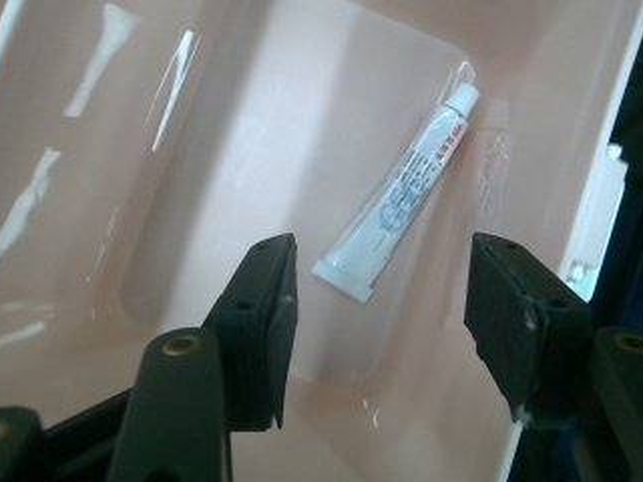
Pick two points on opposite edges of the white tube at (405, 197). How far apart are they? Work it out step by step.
Real size ~ 11.1 cm
Edge pixels: (338, 286), (465, 120)
Size in pixels = sqrt((465 - 338)**2 + (286 - 120)**2) = 209 px
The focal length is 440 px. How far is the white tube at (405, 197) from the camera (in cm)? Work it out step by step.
Distance = focal length * real size / size in pixels = 440 * 11.1 / 209 = 23.4 cm
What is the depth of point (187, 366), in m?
0.064
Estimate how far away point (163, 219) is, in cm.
22.7
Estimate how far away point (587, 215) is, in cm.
12.4
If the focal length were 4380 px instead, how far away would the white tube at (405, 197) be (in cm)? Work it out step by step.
Distance = focal length * real size / size in pixels = 4380 * 11.1 / 209 = 232.6 cm
